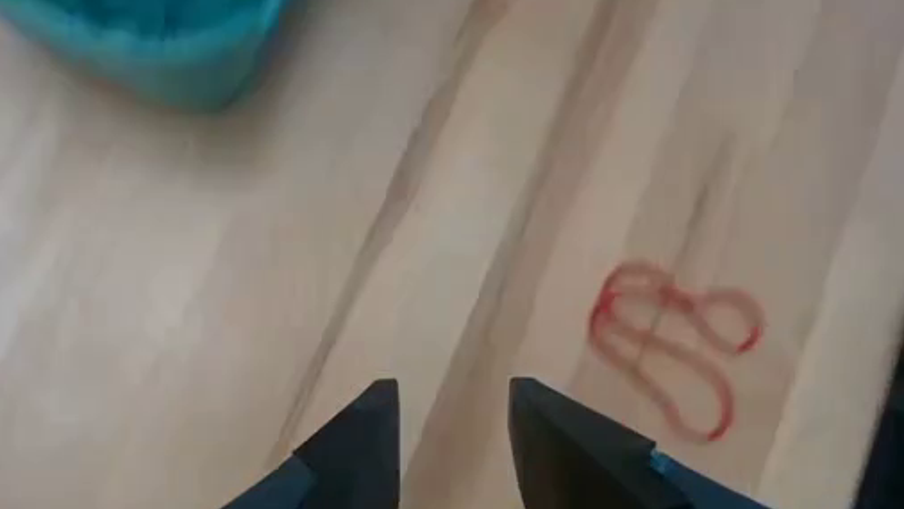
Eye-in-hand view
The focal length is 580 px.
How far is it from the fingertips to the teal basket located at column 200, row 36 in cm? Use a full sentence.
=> From the end effector fingertips to the teal basket located at column 200, row 36 it is 11.5 cm.
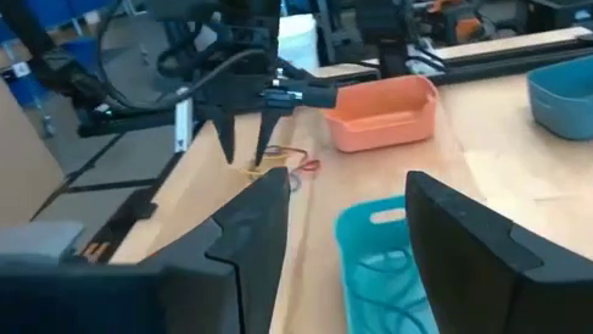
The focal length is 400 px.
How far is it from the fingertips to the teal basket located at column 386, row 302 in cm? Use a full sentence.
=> From the end effector fingertips to the teal basket located at column 386, row 302 it is 26.1 cm.
